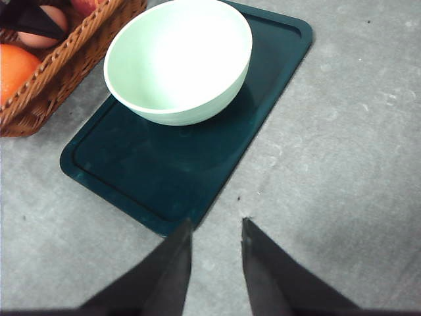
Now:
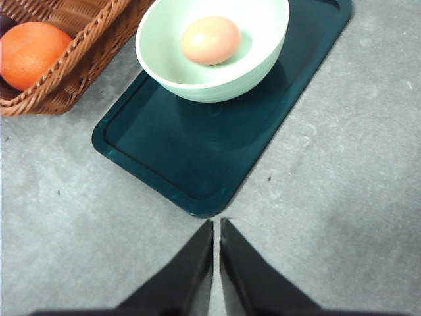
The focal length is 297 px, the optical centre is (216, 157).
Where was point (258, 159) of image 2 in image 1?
[227, 179]
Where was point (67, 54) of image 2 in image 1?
[35, 77]
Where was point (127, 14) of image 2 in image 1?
[97, 37]
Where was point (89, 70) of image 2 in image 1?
[57, 92]
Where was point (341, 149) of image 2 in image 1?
[305, 168]
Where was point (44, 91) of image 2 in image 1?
[10, 115]
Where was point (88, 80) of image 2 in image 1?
[57, 102]
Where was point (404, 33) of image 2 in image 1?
[360, 59]
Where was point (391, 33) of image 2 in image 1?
[348, 59]
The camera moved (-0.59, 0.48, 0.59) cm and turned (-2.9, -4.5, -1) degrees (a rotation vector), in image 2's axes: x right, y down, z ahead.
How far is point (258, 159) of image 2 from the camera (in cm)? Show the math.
Match in image 1: (227, 179)
Lens distortion: small
Corrected for the turn = (227, 179) rotated by (2.9, 4.5, 1) degrees = (250, 164)
Disparity in x = 250 - 258 = -8 px, too small to triangulate
Estimated depth ≈ 26.0 cm
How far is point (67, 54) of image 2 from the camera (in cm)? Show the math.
Match in image 1: (35, 77)
Lens distortion: small
Corrected for the turn = (35, 77) rotated by (2.9, 4.5, 1) degrees = (65, 62)
Disparity in y = 62 - 54 = 8 px, too small to triangulate
Estimated depth ≈ 27.7 cm
